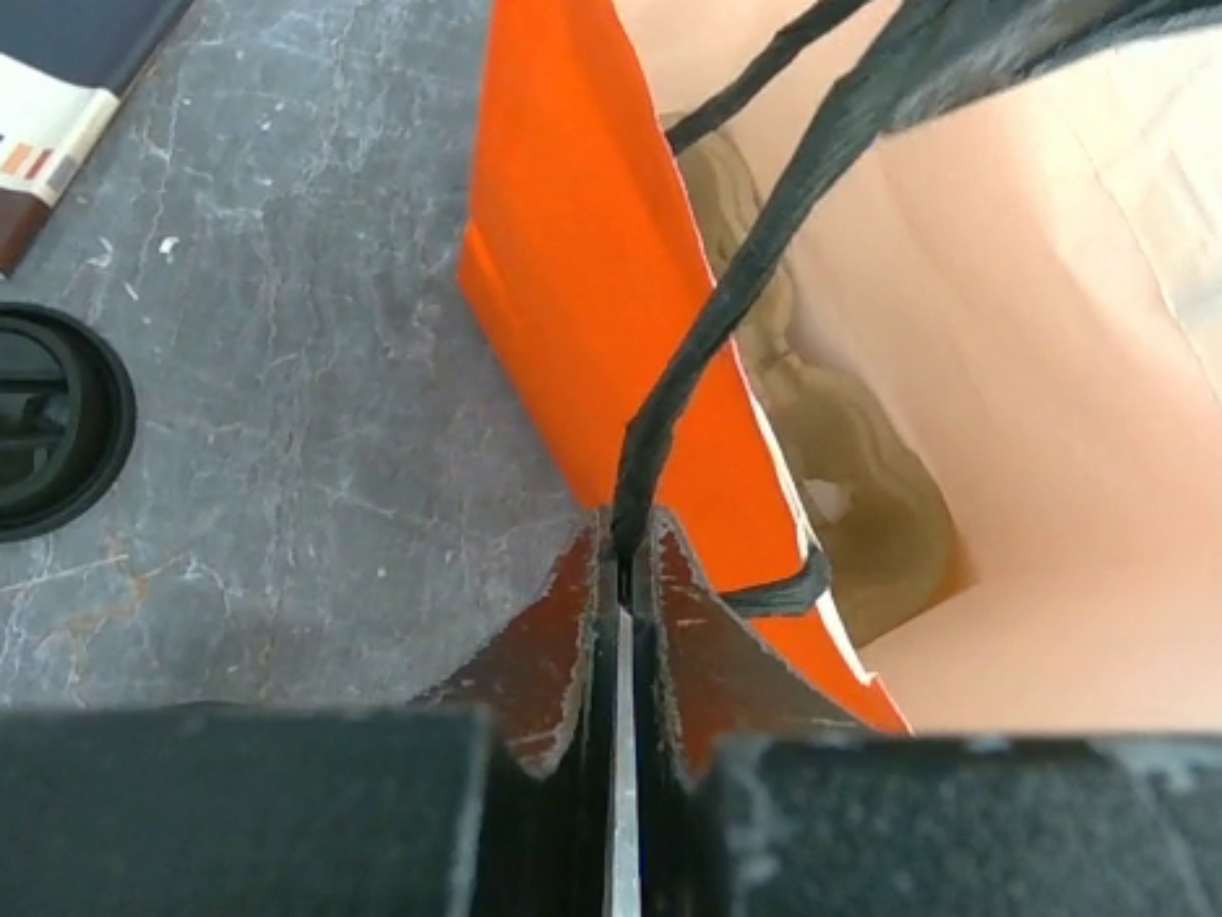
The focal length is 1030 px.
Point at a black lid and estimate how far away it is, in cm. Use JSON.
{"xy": [3, 412], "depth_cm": 36.4}
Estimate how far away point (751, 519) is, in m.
0.176
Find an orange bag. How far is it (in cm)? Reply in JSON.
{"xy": [1184, 425], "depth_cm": 23.0}
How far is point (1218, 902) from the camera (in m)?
0.030
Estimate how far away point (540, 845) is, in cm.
4.8
